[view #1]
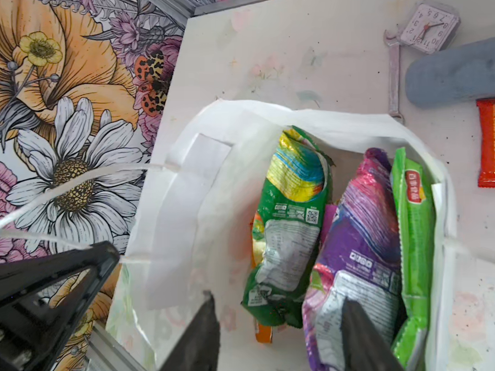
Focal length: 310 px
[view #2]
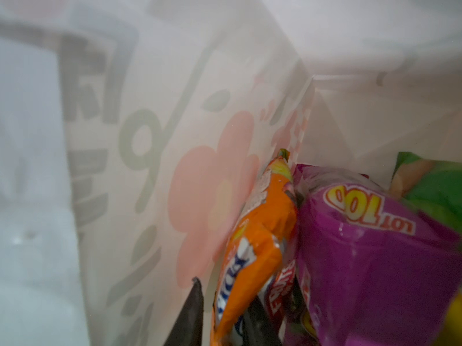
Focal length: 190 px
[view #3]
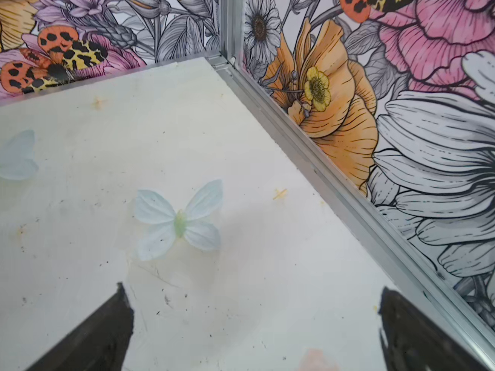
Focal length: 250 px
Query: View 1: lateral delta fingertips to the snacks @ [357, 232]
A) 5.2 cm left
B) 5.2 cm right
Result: B) 5.2 cm right
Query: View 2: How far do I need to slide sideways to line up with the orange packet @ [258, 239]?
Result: 1.6 cm right
